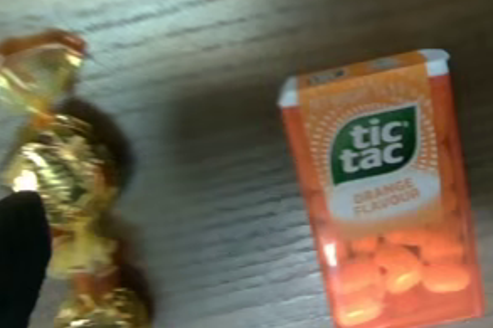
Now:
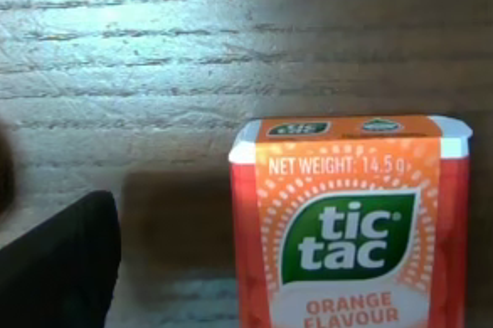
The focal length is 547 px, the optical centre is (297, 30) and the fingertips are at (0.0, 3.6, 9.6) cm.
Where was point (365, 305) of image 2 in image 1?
[395, 190]
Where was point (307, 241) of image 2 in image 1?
[345, 153]
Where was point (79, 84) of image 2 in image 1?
[157, 76]
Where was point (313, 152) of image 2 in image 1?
[338, 89]
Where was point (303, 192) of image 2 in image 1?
[337, 119]
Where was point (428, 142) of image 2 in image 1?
[418, 67]
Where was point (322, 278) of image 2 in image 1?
[361, 176]
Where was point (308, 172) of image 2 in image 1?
[338, 104]
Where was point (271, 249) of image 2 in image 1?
[321, 163]
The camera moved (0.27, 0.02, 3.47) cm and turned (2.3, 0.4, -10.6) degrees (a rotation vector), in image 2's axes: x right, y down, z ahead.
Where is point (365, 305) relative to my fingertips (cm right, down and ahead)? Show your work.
Same point in image 1: (395, 190)
Lens distortion: small
Corrected for the turn = (395, 190) rotated by (-2.3, -0.4, 10.6) degrees = (359, 229)
Parallax in y = 229 - 305 = -76 px
Pixels from centre = 229 - 30 = 199 px
Depth = (focal length * move down - pixels from centre * move ahead) / parallax = (547 * 0.02 - 199 * 3.47) / (-76) = (10.94 - 690.53) / (-76) = -679.59 / (-76) = 8.9 cm
Right of the camera = (x - centre x) * depth / focal length = (365 - 297) * 8.9 / 547 = 1.1 cm
Down from the camera = (y - centre y) * depth / focal length = (305 - 30) * 8.9 / 547 = 4.5 cm
Offset = (right, down, depth) - fingertips = (1.1, 4.5, 8.9) - (0.0, 3.6, 9.6) = (1.1, 0.9, -0.7) cm
Is that point where the fingertips would close? yes
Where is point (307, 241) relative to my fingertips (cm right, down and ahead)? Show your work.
Same point in image 1: (345, 153)
Lens distortion: small
Corrected for the turn = (345, 153) rotated by (-2.3, -0.4, 10.6) degrees = (316, 183)
Parallax in y = 183 - 241 = -58 px
Pixels from centre = 183 - 30 = 153 px
Depth = (focal length * move down - pixels from centre * move ahead) / parallax = (547 * 0.02 - 153 * 3.47) / (-58) = (10.94 - 530.91) / (-58) = -519.97 / (-58) = 9.0 cm
Right of the camera = (x - centre x) * depth / focal length = (307 - 297) * 9.0 / 547 = 0.2 cm
Down from the camera = (y - centre y) * depth / focal length = (241 - 30) * 9.0 / 547 = 3.5 cm
Offset = (right, down, depth) - fingertips = (0.2, 3.5, 9.0) - (0.0, 3.6, 9.6) = (0.2, -0.1, -0.6) cm
Is that point where the fingertips would close? yes
